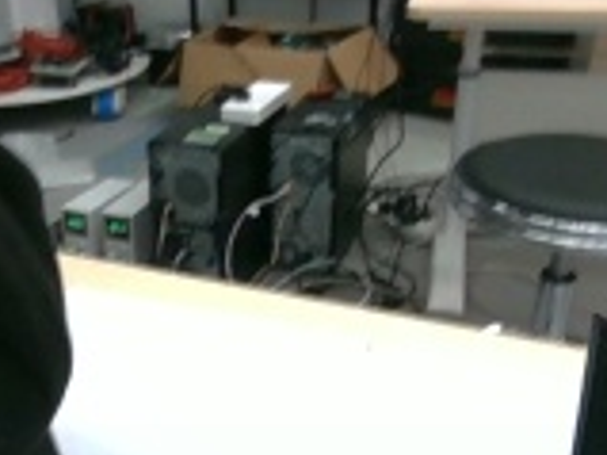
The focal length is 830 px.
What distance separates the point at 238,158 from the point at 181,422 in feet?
4.442

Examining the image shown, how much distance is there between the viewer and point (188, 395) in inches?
16.93

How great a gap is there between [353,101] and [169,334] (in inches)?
61.37

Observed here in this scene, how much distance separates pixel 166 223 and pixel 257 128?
10.98 inches

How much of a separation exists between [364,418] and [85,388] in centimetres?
14.8

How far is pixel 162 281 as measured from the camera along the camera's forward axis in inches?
21.72

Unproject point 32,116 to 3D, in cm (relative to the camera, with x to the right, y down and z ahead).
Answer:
(-100.1, -40.9, 300.7)

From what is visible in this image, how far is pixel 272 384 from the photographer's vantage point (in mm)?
444

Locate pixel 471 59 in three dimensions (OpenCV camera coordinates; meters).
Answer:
(0.327, -0.332, 1.793)

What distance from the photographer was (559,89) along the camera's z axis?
1811 millimetres

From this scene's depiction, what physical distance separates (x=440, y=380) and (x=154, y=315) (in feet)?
0.572

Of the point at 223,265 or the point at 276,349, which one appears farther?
the point at 223,265

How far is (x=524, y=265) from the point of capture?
197.7 cm

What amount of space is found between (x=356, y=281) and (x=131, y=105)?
160.1 centimetres

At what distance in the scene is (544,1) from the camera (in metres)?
1.390

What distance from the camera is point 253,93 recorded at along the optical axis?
1.864 metres

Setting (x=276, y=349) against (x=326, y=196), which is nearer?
(x=276, y=349)

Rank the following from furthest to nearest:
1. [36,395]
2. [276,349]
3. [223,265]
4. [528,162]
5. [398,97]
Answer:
1. [398,97]
2. [223,265]
3. [528,162]
4. [276,349]
5. [36,395]

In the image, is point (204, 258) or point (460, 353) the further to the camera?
point (204, 258)

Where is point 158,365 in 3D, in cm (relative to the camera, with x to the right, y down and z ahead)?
(-8.2, 7.7, 45.4)

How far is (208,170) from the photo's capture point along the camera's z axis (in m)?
1.674

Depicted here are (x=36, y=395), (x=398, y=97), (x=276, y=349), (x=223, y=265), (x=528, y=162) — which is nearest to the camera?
(x=36, y=395)

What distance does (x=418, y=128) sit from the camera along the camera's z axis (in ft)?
9.570
